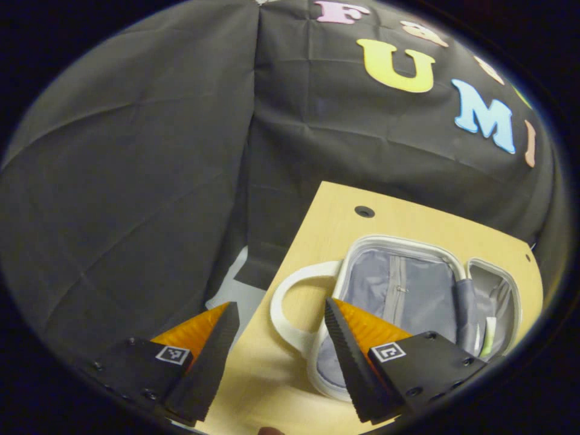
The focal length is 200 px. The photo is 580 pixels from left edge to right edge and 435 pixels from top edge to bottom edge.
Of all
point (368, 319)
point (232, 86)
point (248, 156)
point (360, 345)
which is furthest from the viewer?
point (248, 156)

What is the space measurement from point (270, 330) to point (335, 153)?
84.4cm

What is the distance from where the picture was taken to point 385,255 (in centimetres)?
34.7

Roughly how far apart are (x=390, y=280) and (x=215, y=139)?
847 mm

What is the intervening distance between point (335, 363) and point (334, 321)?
157 mm

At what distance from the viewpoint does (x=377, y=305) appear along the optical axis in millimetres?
258

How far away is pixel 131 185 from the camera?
44.0cm

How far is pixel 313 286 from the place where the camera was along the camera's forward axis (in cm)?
33.6

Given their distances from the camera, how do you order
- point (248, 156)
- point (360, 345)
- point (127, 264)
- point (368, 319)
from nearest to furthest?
point (360, 345)
point (368, 319)
point (127, 264)
point (248, 156)

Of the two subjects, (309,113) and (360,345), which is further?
(309,113)

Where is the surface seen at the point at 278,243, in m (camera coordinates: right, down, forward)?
(-0.071, 0.188, 1.234)

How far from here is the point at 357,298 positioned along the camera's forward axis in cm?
27.1

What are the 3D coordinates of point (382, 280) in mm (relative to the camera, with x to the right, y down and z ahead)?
(165, 125, 299)

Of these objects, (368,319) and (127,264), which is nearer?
(368,319)

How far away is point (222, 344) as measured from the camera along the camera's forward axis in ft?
0.26

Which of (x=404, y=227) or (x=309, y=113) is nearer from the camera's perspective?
(x=404, y=227)

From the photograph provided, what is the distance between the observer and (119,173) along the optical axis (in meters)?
0.38

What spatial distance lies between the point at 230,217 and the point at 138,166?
2.163ft

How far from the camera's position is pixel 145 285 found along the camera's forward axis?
55.7cm

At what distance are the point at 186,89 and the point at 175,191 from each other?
450 mm

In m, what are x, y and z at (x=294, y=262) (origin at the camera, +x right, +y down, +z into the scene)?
(0.010, 0.111, 0.409)

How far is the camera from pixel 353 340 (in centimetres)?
7.8

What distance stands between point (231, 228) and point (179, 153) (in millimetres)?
630
